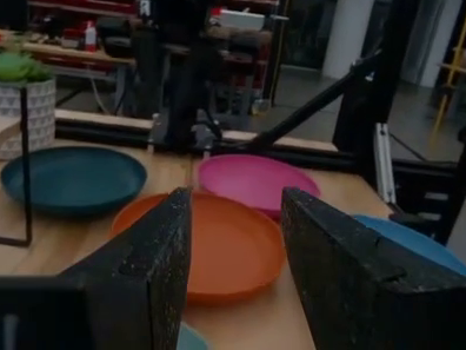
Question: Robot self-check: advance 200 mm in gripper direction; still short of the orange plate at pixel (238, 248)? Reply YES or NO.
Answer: YES

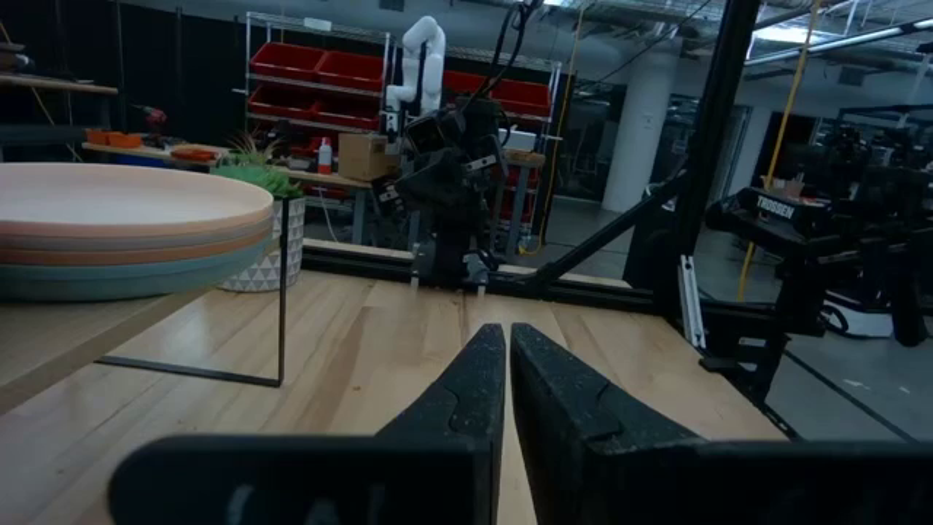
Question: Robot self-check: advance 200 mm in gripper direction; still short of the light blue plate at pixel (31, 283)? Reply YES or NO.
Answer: NO

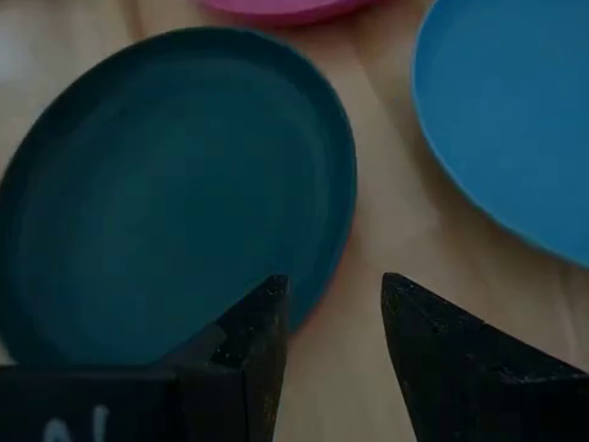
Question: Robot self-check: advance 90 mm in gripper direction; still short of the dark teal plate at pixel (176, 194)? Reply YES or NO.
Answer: YES

